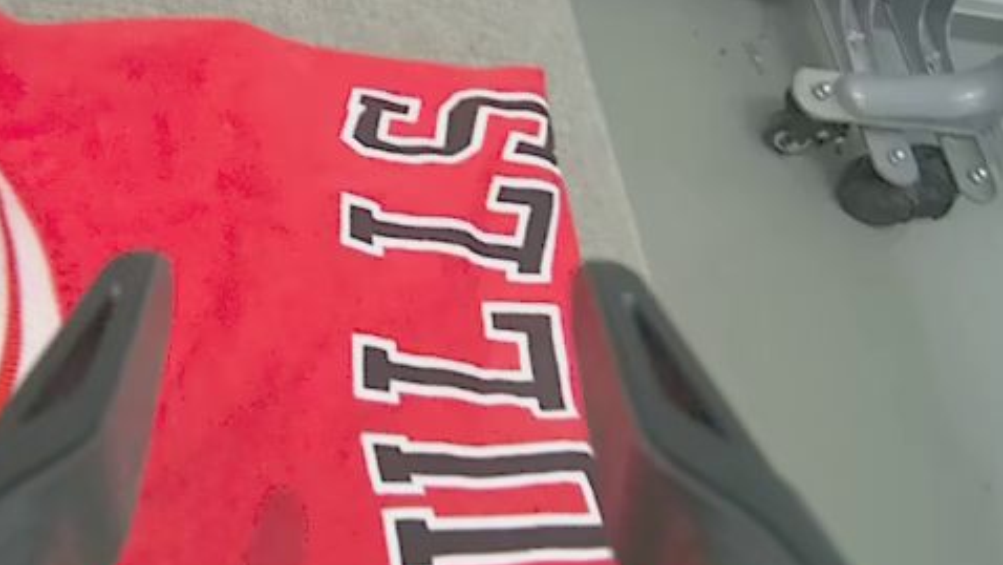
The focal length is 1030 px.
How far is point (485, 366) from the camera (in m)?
0.217
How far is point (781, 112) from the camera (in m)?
0.786
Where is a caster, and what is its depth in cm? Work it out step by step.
Position in the image: (884, 204)
Endpoints: (836, 197), (954, 178)
Apparent span = sqrt((954 - 836)**2 + (197 - 178)**2) = 120 px
Actual span ~ 9.1 cm
Distance from the camera = focal length * actual span / apparent span = 1030 * 9.1 / 120 = 78.1 cm
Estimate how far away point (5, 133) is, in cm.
19.1
